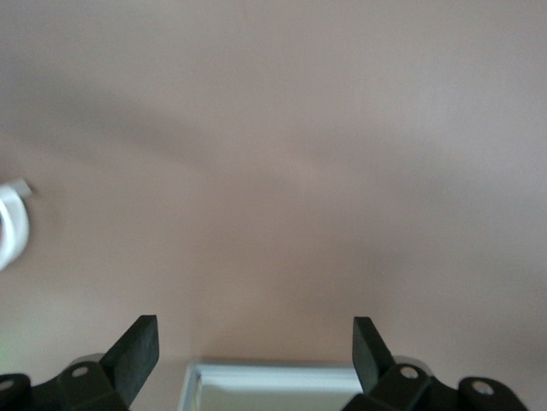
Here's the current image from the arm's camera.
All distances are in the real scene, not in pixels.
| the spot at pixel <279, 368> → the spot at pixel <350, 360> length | 11.0 cm |
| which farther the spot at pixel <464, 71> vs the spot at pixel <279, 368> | the spot at pixel <279, 368> |
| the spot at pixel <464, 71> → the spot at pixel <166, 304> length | 45.0 cm |
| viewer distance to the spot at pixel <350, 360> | 50.6 cm |
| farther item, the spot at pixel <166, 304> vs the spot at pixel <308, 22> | the spot at pixel <166, 304> |
